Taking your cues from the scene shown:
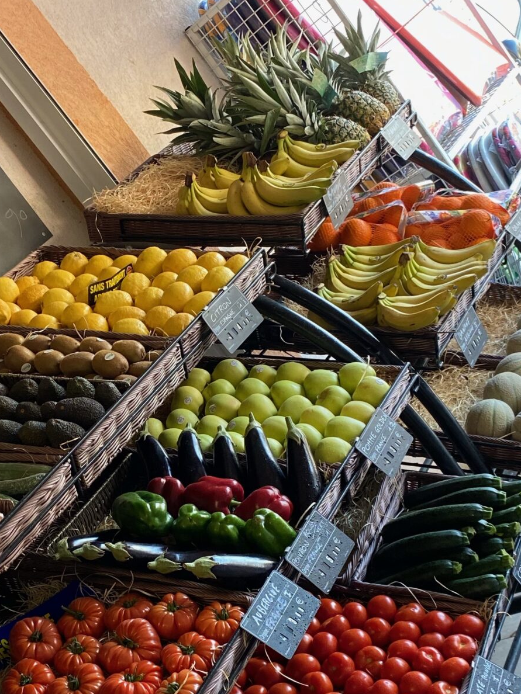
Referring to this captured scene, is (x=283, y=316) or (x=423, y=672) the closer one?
(x=423, y=672)

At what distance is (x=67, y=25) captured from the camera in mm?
5589

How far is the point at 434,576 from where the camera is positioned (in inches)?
126

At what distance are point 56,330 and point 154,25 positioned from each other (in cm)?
310

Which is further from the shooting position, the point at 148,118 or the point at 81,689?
the point at 148,118

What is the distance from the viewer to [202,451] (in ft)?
11.3

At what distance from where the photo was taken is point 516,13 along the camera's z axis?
1046 centimetres

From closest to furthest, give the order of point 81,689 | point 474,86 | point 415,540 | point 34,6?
point 81,689
point 415,540
point 34,6
point 474,86

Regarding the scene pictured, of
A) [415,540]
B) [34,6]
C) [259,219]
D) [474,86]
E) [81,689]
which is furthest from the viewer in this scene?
[474,86]

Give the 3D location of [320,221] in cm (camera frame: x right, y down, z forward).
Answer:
(25, -52, 450)

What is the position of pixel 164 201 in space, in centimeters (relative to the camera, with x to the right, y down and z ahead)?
(-44, -65, 479)

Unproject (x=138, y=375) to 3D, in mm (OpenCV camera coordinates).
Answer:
(-388, 93, 3262)

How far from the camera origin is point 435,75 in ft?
22.9

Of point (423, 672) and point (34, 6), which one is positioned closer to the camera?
point (423, 672)

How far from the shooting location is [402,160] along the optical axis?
601cm

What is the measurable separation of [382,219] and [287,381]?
55.1 inches

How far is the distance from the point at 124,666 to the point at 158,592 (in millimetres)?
280

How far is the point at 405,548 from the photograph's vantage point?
3.33 meters

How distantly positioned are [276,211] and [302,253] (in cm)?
21

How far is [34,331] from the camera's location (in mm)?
3749

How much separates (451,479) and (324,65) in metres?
2.80

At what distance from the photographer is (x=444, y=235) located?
4.65 metres

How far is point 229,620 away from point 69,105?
297 cm
